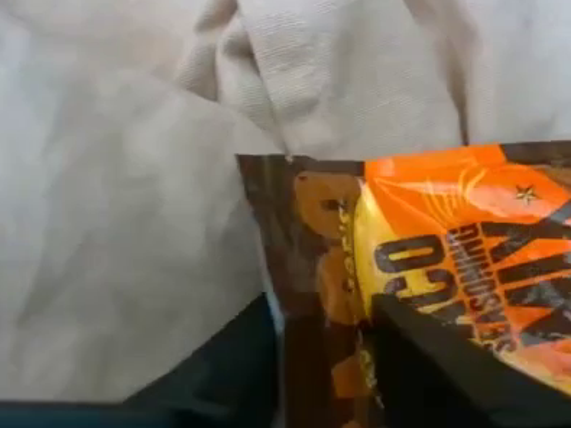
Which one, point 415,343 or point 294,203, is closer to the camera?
point 415,343

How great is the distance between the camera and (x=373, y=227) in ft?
0.340

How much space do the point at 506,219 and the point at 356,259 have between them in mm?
37

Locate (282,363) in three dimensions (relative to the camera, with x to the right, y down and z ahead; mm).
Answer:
(-1, 30, 91)

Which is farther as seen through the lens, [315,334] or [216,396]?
[315,334]

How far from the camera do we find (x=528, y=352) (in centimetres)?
10.4

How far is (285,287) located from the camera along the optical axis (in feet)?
0.309

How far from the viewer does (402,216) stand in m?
0.105

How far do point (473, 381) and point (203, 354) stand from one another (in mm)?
40

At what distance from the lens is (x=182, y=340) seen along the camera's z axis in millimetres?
90

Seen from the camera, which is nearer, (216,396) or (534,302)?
(216,396)

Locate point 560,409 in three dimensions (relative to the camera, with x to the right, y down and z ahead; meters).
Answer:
(0.034, 0.024, 0.058)

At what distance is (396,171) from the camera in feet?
0.359

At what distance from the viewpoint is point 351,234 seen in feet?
0.335

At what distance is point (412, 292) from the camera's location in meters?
0.101

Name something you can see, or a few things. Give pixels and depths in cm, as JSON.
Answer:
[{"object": "orange-brown sachet", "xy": [493, 281], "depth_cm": 10.5}]
